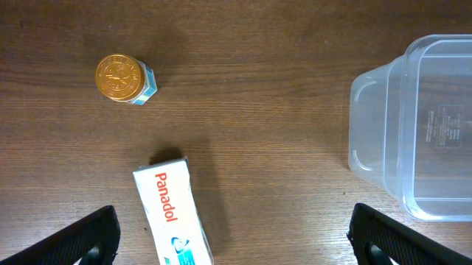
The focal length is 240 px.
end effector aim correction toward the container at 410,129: 12.3 cm right and 0.1 cm up
